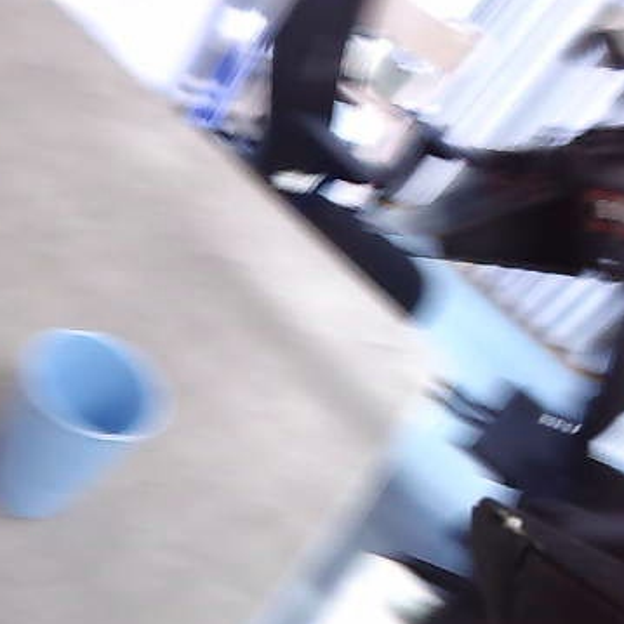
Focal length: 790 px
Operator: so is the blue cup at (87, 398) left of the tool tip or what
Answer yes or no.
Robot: yes
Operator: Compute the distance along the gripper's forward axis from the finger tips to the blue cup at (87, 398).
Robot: 34.5 centimetres
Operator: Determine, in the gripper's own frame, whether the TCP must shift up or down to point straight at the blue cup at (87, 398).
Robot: down
